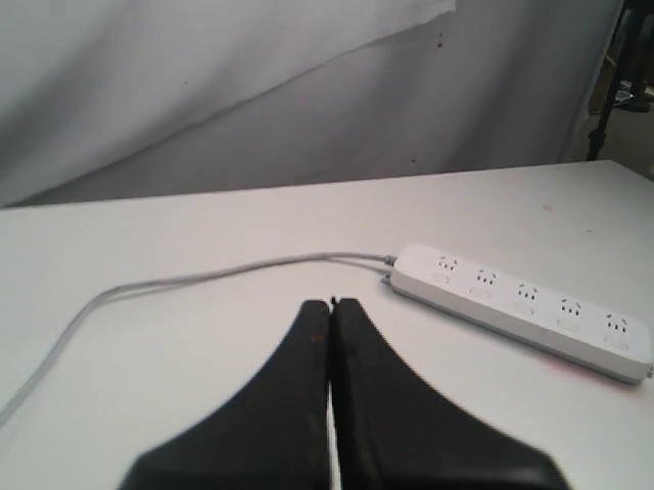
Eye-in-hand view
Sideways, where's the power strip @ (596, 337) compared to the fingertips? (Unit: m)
Right: 0.248 meters.

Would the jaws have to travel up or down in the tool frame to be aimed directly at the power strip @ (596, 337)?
Down.

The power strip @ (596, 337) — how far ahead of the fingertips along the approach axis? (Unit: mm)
301 millimeters.

